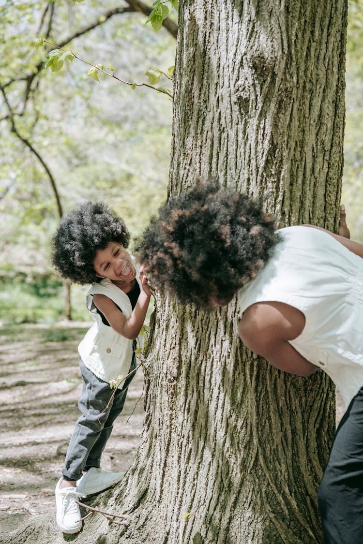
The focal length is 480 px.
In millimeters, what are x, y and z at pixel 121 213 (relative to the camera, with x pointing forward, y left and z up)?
(13102, 1658, 1598)

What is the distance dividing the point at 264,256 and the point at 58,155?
16.4m

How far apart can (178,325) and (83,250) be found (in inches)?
28.7

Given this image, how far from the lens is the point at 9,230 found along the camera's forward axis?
16906 millimetres

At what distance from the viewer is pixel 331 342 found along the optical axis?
1.62m

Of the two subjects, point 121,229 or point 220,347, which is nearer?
point 220,347

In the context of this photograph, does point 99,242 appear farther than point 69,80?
No

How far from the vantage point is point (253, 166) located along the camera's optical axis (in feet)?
6.35

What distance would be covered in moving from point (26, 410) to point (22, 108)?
6086 millimetres

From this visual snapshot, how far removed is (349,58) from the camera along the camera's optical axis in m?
10.7

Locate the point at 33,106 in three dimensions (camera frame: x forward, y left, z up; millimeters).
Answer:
(8070, 2514, 2805)

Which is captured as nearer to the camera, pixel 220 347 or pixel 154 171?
pixel 220 347

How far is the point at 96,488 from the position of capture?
2.53 metres

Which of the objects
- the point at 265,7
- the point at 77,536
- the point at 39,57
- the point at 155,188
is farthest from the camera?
the point at 155,188

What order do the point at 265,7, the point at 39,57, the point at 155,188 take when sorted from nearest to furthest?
the point at 265,7 < the point at 39,57 < the point at 155,188

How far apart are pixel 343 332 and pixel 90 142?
16.2 meters

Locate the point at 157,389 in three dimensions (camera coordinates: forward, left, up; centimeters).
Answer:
(226, 12, -56)

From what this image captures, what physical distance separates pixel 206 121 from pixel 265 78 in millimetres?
286

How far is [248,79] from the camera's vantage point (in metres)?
1.90

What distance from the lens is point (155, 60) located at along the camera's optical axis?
1645cm

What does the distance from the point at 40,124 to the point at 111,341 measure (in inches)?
306

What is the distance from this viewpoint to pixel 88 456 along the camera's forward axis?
2.64 m

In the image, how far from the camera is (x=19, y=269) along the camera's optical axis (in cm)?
1647
